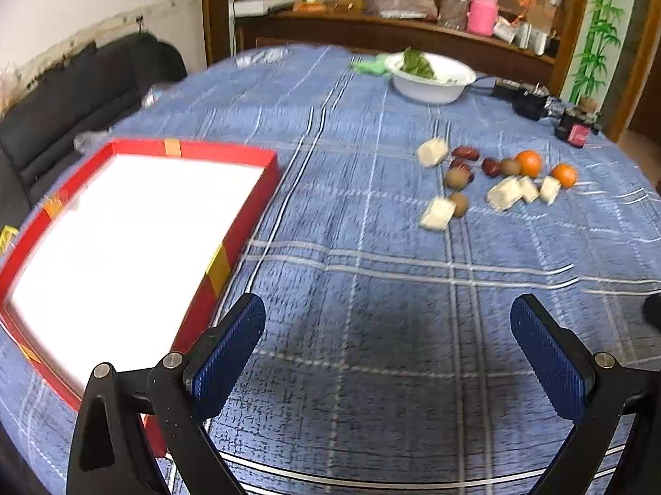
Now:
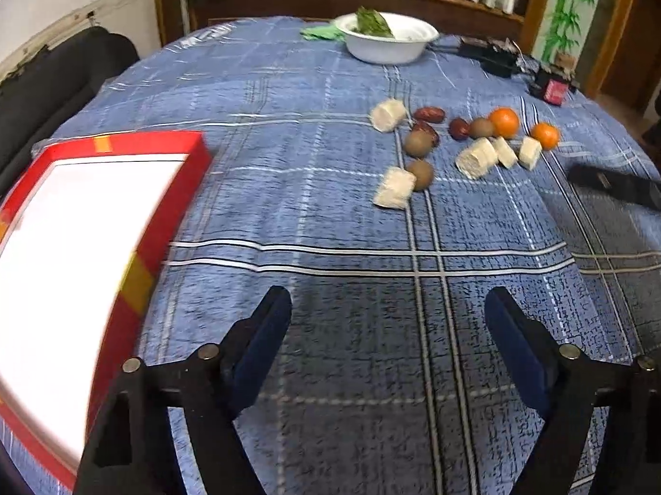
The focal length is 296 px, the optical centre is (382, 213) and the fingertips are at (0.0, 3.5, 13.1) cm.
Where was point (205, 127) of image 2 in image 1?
[273, 146]
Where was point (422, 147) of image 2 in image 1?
[460, 181]
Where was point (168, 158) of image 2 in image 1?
[245, 169]
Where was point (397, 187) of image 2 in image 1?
[439, 213]
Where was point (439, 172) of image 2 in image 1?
[473, 203]
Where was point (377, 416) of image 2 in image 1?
[416, 385]
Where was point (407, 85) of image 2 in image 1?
[447, 125]
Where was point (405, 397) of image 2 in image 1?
[438, 372]
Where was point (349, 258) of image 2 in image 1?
[400, 265]
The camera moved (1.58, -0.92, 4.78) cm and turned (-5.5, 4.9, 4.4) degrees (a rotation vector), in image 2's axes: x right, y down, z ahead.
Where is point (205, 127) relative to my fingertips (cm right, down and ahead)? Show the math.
Same point in image 1: (273, 146)
Lens distortion: too large to triangulate
Depth ≈ 23.9 cm
Right of the camera ≈ -17.0 cm
Down from the camera ≈ -8.3 cm
From the fingertips = (right, down, depth) − fingertips = (-17.0, -8.3, 23.9) − (0.0, 3.5, 13.1) = (-17.0, -11.8, 10.8) cm
Would closing now pinch that exact spot? no
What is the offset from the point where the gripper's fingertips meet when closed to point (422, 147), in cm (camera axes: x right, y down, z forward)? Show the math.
Same point in image 1: (460, 181)
Lens distortion: small
With the camera's turn undone = (460, 181) rotated by (5.5, -4.9, -4.4) degrees = (431, 148)
Parallax in x = 431 − 422 = 9 px, too small to triangulate
Depth ≈ 23.5 cm
Right of the camera ≈ 3.2 cm
Down from the camera ≈ -5.4 cm
From the fingertips = (right, down, depth) − fingertips = (3.2, -5.4, 23.5) − (0.0, 3.5, 13.1) = (3.2, -8.9, 10.4) cm
Would closing now pinch that exact spot? no
